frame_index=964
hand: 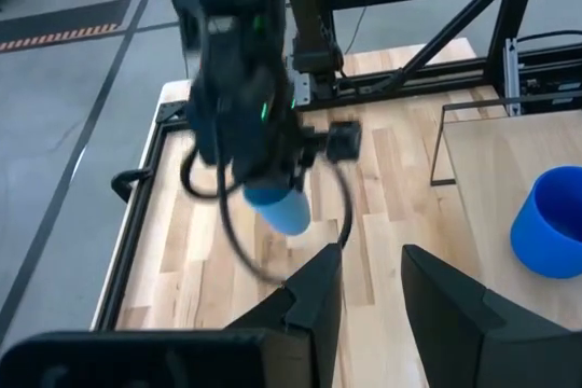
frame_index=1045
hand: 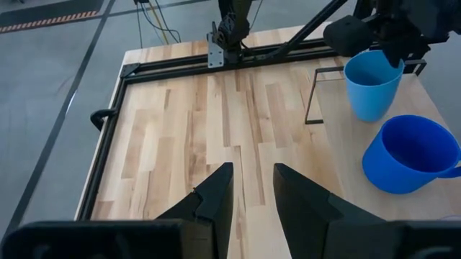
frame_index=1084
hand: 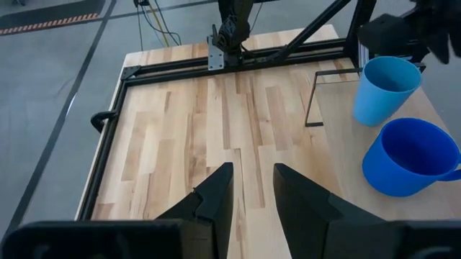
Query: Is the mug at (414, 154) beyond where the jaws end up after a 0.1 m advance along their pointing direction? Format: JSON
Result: {"estimate": true}
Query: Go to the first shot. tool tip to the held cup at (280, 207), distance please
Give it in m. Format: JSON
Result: {"estimate_m": 0.349}
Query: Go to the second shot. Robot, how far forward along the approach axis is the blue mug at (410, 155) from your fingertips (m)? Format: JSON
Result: {"estimate_m": 0.218}
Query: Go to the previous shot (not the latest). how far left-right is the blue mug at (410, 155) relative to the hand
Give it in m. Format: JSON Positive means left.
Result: {"left_m": -0.256}
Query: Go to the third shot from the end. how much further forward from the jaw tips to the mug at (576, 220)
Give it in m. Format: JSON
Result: {"estimate_m": 0.242}
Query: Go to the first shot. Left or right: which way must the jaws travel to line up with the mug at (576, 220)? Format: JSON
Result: {"estimate": "right"}
